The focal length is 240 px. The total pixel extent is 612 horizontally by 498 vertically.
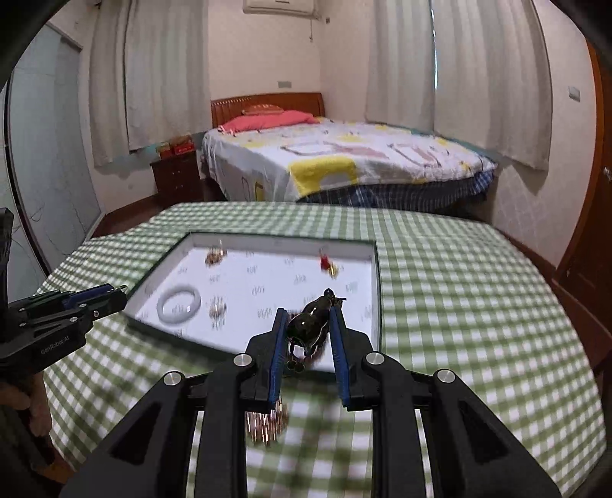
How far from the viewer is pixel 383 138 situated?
1.151m

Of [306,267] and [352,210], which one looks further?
[352,210]

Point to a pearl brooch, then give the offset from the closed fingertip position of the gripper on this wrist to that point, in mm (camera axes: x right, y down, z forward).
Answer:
(266, 425), offset (-38, 107, 31)

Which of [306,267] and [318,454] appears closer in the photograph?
[318,454]

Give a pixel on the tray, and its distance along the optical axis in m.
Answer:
[377,291], 0.264 m

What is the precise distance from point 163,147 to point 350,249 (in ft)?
7.747

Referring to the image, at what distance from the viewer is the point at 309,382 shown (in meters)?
0.207

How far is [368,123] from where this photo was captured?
201.9 cm

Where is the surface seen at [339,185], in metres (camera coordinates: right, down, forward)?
(0.088, -0.210, 0.673)

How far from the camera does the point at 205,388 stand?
0.064 m

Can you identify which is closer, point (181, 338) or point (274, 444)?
point (274, 444)

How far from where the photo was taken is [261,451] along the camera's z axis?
14.8 cm

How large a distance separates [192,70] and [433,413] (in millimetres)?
2758

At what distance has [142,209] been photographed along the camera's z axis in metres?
2.041

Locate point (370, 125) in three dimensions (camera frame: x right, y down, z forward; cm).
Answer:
(55.5, -119.0, 185.4)

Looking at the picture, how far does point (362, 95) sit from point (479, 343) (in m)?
2.537

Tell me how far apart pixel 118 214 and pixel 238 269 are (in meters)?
2.592

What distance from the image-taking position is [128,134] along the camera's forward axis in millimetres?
1568

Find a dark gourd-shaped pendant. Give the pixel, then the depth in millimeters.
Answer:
[311, 324], 115 millimeters

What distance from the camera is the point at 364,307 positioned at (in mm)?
285
